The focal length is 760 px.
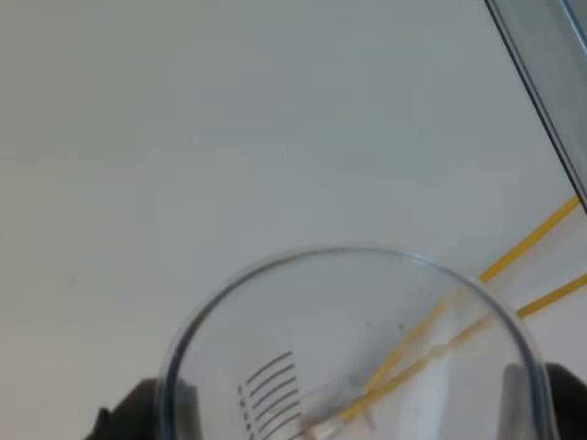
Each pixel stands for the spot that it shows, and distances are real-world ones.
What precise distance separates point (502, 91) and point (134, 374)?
22.51 inches

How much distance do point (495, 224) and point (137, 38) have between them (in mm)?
506

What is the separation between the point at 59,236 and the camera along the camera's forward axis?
927 millimetres

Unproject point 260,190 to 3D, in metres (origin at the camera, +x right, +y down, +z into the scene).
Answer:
(-0.040, -0.037, 0.951)

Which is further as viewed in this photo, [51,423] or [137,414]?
[51,423]

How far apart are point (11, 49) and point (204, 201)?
30.2cm

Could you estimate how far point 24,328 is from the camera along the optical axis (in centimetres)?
89.4

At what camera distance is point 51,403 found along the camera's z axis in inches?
34.33

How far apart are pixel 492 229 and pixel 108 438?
89.0 centimetres

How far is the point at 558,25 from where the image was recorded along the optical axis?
0.17 meters

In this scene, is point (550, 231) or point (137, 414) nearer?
point (137, 414)

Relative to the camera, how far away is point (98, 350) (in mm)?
893

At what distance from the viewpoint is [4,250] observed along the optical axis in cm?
91.7

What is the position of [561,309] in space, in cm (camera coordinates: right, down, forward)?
(32.6, 10.9, 91.0)

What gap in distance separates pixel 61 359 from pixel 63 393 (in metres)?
0.04

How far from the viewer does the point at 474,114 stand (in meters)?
0.96

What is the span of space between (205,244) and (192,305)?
0.254 feet

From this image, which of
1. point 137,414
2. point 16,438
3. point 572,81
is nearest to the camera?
point 137,414

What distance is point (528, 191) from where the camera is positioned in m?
0.95

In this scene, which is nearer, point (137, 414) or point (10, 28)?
point (137, 414)

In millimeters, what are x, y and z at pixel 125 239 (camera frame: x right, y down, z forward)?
(-203, 24, 931)

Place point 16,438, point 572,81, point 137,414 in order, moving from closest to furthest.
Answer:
1. point 137,414
2. point 572,81
3. point 16,438

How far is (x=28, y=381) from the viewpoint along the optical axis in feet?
2.88
